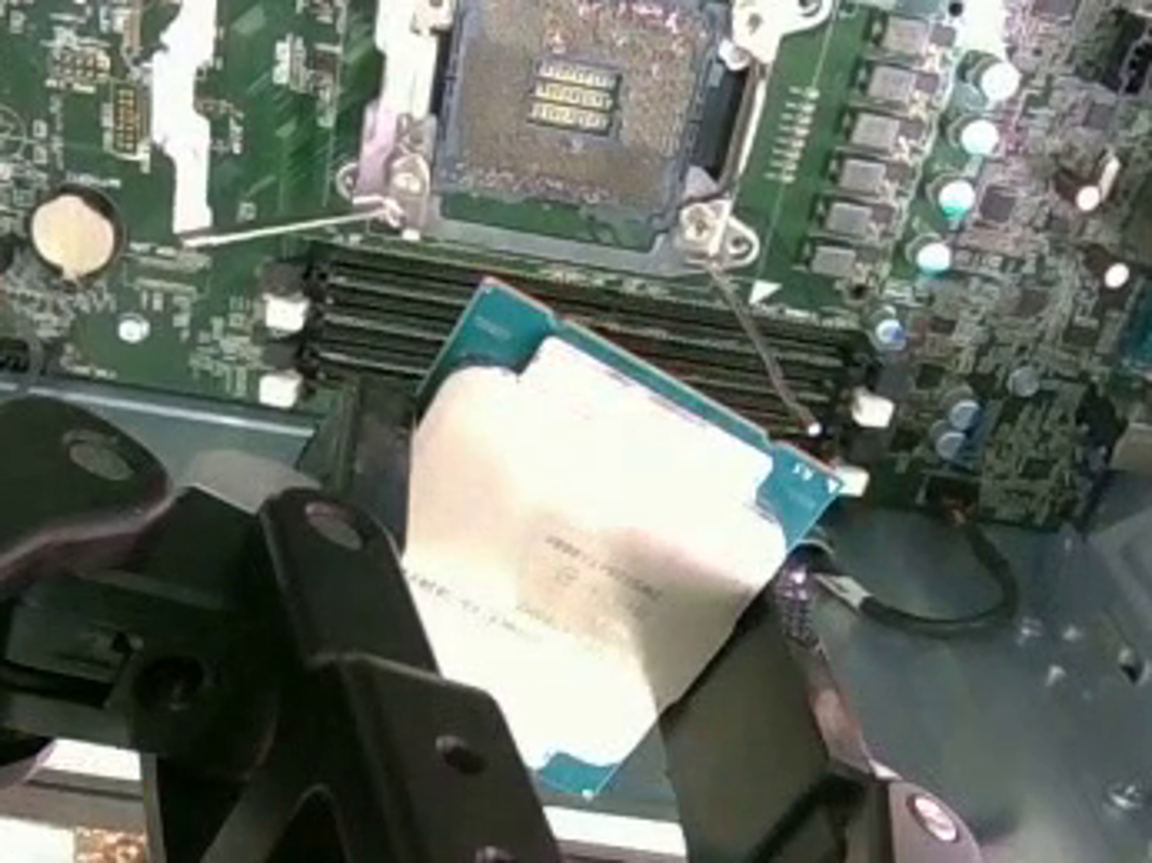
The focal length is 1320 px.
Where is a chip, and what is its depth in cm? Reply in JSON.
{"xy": [610, 501], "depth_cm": 14.3}
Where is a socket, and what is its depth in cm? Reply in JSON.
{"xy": [561, 101], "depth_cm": 30.0}
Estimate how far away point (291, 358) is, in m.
0.321
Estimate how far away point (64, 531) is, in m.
0.096
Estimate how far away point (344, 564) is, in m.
0.108
